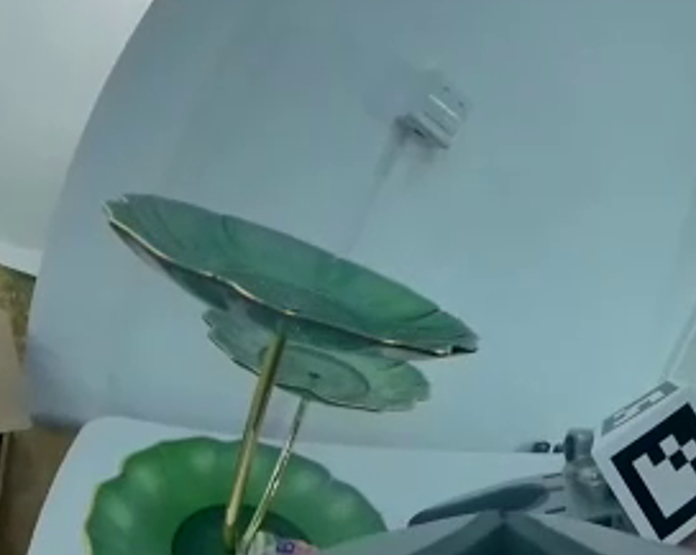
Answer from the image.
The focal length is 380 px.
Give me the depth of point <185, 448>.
366 millimetres
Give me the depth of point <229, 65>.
436 millimetres
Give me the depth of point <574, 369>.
1006 millimetres
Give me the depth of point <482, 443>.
896 millimetres
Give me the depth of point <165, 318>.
493 millimetres
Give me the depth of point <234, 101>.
454 millimetres
